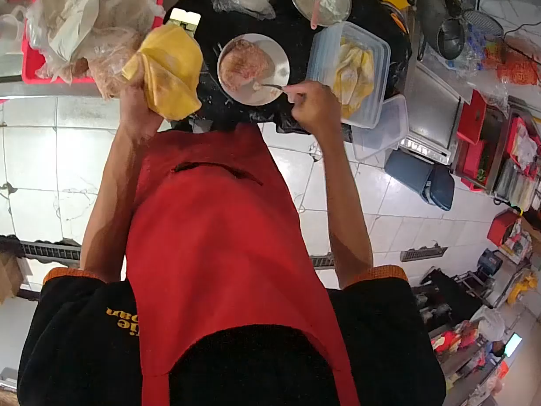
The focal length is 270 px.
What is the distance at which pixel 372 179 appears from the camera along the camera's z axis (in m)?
2.101

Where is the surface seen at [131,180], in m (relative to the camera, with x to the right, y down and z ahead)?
(-0.215, -0.036, 0.383)

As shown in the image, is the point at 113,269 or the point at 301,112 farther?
the point at 301,112

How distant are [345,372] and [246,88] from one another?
23.99 inches

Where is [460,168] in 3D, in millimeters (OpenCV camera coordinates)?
(1444, -246, 1658)

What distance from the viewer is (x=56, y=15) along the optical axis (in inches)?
11.93

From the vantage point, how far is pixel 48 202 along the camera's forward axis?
123.8 centimetres

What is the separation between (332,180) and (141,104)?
0.334 metres

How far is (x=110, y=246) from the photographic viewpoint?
0.371m

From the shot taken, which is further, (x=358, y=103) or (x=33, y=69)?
(x=358, y=103)

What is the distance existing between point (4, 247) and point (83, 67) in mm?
1733

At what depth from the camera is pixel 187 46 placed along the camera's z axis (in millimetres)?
357

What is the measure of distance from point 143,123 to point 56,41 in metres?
0.259

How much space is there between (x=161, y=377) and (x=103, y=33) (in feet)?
1.669

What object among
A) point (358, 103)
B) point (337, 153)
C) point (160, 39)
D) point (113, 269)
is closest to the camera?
point (160, 39)

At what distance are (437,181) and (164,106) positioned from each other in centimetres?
185.2

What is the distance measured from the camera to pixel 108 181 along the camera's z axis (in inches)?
14.19

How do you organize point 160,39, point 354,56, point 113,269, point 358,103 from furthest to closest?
point 358,103 → point 354,56 → point 113,269 → point 160,39

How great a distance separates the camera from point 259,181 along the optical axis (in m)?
0.475

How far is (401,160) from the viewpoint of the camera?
2129 mm

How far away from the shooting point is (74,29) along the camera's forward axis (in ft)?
0.995

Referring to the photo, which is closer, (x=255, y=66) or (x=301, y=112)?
(x=301, y=112)

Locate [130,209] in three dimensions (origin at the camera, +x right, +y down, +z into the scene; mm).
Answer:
(-220, 11, 390)
